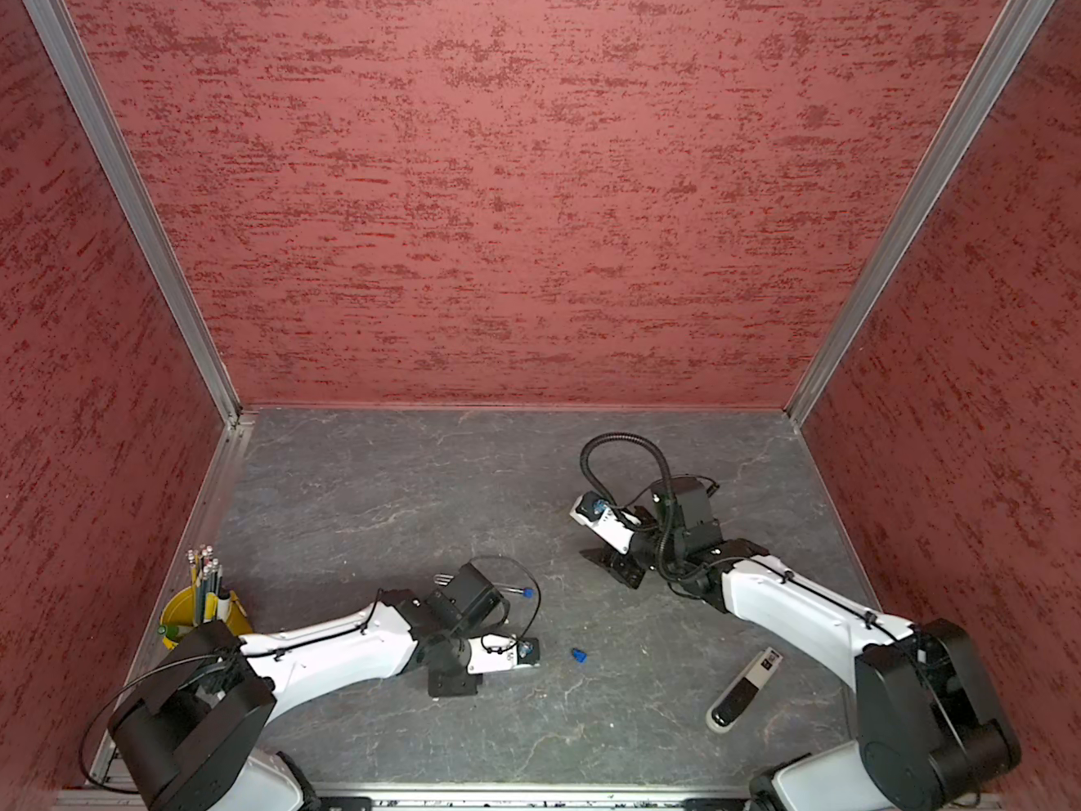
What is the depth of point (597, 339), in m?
1.114
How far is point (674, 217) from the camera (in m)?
0.937
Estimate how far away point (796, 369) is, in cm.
118.8
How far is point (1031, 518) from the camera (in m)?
0.738
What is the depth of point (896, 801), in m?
0.469
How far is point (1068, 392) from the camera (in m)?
0.690
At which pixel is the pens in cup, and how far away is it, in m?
(206, 571), 0.802 m
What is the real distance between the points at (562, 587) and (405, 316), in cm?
55.4
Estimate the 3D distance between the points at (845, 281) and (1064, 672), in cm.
66.5
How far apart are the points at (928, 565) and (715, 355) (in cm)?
50.1
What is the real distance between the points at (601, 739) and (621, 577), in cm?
23.4
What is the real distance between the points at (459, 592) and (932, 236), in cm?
89.1
